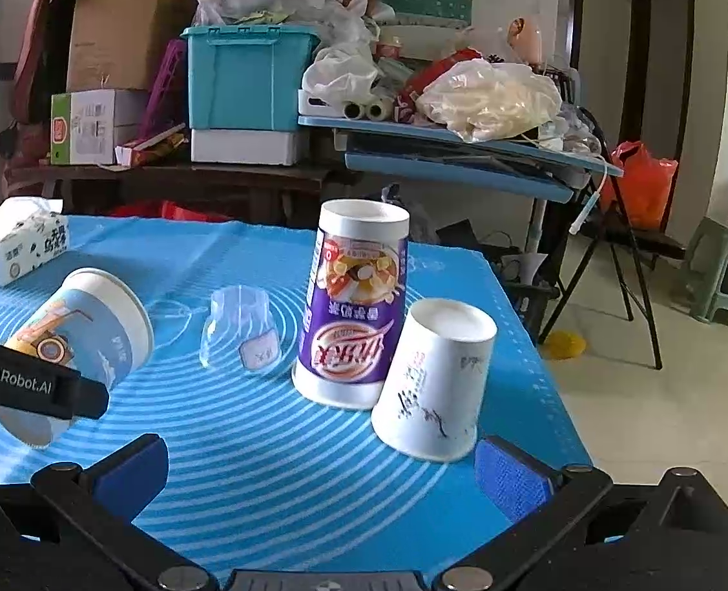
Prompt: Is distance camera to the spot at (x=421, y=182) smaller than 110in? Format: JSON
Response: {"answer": true}

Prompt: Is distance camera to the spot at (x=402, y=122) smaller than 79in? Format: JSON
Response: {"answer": true}

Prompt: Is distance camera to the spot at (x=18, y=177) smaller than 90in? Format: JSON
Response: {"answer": true}

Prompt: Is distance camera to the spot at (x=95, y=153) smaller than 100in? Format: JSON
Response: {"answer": true}

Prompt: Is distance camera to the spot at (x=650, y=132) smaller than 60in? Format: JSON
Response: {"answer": false}

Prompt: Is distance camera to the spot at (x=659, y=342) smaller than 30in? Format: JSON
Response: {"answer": false}

